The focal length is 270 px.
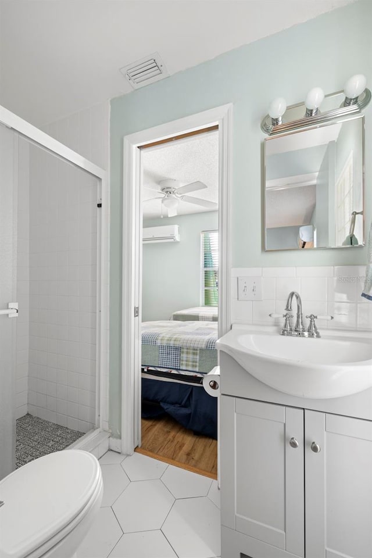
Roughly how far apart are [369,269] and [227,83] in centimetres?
125

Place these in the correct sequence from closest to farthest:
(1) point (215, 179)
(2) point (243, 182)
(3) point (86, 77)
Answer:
(2) point (243, 182)
(3) point (86, 77)
(1) point (215, 179)

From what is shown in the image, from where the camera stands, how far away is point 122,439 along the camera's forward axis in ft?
5.69

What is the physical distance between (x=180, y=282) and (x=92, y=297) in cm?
320

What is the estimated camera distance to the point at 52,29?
4.48 feet

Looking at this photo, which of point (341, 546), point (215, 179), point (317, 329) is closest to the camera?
point (341, 546)

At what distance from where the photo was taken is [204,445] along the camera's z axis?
185 cm

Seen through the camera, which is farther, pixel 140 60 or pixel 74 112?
pixel 74 112

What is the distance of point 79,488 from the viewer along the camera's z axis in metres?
0.84

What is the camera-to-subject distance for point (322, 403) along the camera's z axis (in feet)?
2.96

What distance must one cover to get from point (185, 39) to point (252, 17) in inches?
13.7

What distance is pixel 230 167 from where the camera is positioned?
4.74ft

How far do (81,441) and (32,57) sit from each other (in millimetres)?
2304

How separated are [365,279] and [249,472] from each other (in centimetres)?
89

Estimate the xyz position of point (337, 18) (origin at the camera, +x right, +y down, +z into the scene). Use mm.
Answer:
(712, -1223, 1251)

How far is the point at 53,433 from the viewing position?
1.76 metres

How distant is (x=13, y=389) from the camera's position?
1.29 meters

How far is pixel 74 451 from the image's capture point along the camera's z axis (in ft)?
3.39

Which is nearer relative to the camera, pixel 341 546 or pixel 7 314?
pixel 341 546

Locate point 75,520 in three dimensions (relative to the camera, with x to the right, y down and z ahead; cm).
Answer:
(-32, 69, 76)

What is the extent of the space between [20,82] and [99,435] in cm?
237

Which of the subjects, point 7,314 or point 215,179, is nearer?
point 7,314

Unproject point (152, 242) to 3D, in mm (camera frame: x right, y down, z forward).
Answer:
(-620, -685, 4934)
